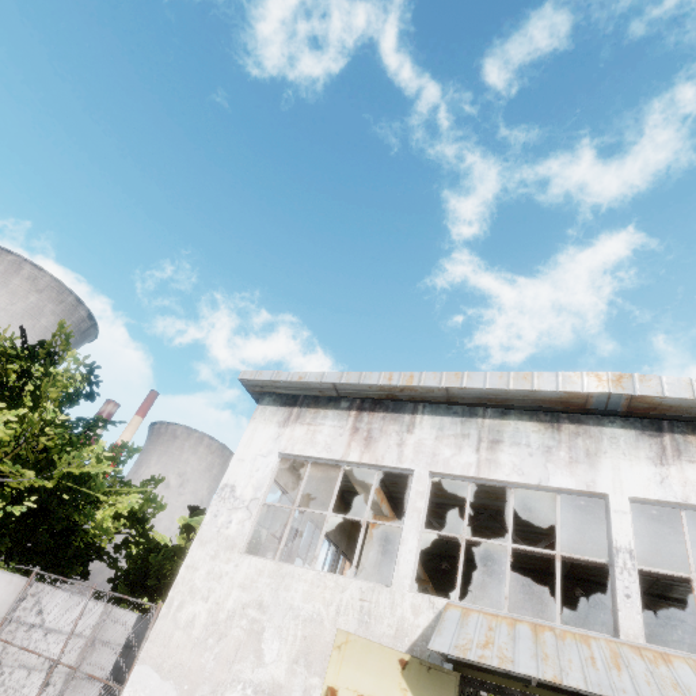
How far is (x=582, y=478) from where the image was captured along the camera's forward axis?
8.88 metres

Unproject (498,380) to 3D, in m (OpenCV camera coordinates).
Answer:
(3.69, 0.85, 10.37)

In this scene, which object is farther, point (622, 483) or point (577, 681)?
point (622, 483)

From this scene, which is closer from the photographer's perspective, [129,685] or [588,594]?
[129,685]

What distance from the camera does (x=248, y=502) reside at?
1080cm

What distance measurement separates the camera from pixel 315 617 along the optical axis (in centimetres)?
857

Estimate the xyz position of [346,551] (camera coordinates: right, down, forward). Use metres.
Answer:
(-0.02, 9.13, 18.82)

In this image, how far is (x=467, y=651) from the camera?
6297 mm

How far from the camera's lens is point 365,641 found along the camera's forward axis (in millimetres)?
6452

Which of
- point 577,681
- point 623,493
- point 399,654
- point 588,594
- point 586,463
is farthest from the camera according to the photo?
point 588,594

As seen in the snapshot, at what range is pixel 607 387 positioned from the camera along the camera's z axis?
9.44 metres

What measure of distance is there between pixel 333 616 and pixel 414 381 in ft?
18.3

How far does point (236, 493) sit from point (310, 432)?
241cm

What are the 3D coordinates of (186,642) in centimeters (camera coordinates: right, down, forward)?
(-338, 625, 899)

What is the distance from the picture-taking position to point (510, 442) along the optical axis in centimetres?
987

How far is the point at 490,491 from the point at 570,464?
6052 mm

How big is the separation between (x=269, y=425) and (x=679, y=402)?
994 cm

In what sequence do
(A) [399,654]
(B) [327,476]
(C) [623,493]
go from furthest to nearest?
(B) [327,476], (C) [623,493], (A) [399,654]

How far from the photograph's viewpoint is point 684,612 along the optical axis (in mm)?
18843

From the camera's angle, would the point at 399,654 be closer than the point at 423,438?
Yes

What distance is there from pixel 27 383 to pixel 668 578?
20.1m

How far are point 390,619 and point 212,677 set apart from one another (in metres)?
3.73

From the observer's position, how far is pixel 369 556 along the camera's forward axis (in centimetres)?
1320
